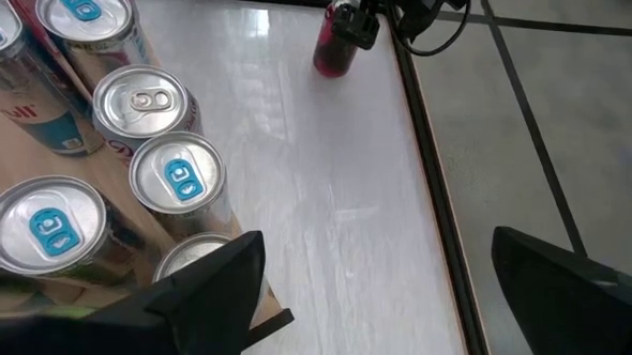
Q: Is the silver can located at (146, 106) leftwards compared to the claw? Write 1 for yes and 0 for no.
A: 1
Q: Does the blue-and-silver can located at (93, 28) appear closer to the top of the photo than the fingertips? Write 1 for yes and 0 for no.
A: 1
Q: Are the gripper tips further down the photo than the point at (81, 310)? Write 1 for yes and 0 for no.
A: 0
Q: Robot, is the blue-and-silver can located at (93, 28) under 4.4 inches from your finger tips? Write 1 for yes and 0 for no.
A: 0
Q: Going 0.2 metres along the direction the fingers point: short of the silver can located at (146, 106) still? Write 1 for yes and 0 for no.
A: 0
